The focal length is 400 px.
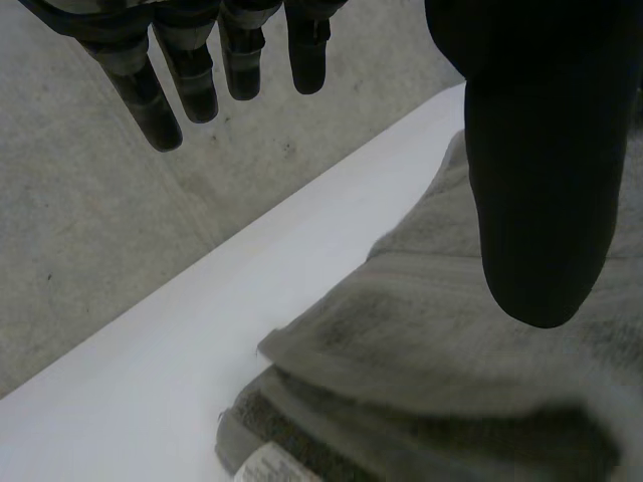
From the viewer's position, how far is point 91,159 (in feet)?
1.81

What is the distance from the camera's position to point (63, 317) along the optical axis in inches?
21.46

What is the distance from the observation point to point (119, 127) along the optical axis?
1.859ft

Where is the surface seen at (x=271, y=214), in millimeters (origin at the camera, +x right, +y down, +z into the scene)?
(-86, -51, 670)

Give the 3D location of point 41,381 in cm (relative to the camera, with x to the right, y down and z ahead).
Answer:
(-36.5, 17.8, 50.8)

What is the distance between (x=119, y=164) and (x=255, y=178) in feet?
0.70

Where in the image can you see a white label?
(266, 465)

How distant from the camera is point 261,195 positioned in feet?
2.27

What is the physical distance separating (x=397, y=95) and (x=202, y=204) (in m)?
0.48

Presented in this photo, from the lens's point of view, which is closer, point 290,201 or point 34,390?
point 34,390

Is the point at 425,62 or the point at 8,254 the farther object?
the point at 425,62

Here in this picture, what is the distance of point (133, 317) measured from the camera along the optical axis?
55.6cm

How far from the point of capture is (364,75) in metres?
0.80

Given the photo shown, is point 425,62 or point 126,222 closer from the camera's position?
point 126,222

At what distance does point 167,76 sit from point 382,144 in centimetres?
38.5

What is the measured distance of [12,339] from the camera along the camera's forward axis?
20.31 inches

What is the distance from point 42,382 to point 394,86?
803 mm

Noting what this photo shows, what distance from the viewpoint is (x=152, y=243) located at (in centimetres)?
60.1
